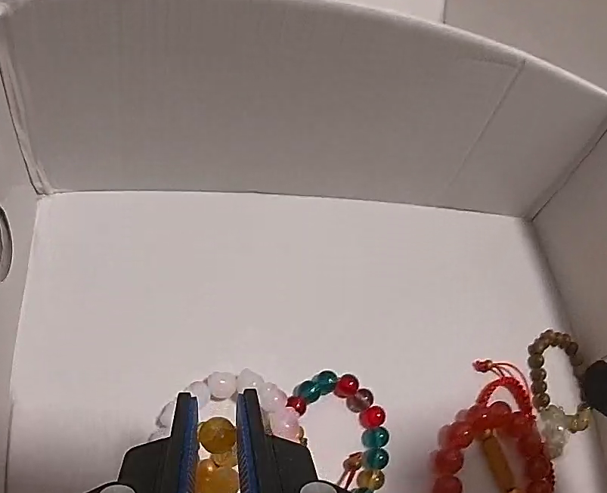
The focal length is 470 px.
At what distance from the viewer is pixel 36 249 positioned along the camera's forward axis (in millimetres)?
204

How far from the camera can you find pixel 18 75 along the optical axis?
0.517 feet

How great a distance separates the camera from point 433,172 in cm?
26.5

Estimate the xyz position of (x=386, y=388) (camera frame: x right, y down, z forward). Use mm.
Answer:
(41, 66, 213)

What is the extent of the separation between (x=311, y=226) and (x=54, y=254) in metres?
0.14

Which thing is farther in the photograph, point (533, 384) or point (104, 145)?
point (533, 384)

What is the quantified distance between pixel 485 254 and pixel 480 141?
0.243ft

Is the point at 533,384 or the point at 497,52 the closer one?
the point at 497,52

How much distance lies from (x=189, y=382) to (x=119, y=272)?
0.06 meters

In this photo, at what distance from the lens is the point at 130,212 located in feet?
0.76

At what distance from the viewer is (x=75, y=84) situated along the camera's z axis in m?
0.17

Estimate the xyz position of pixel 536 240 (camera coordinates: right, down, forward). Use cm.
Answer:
(17.0, -0.8, 30.9)

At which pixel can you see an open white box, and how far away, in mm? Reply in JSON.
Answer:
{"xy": [279, 105], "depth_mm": 208}

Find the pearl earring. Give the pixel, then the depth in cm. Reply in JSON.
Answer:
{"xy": [558, 426], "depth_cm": 22.6}

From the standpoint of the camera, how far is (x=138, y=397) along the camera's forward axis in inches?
7.09

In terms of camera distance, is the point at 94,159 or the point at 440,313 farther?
the point at 440,313

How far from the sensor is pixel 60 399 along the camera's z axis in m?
0.17

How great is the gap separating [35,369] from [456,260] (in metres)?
0.24

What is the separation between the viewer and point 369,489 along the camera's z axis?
17.9 cm

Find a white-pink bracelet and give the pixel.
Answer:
[241,382]

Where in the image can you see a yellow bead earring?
(216, 438)
